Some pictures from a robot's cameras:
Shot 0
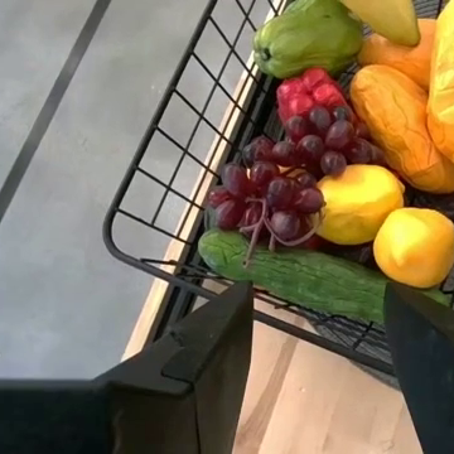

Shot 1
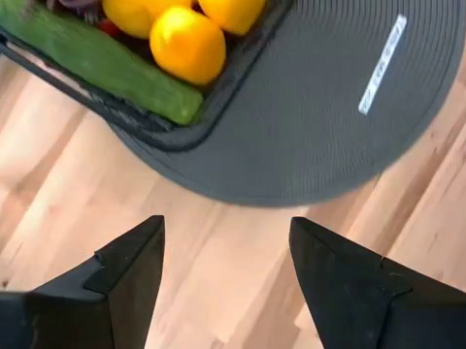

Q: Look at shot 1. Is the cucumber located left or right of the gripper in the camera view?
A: Left.
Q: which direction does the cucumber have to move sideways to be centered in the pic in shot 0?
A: Left.
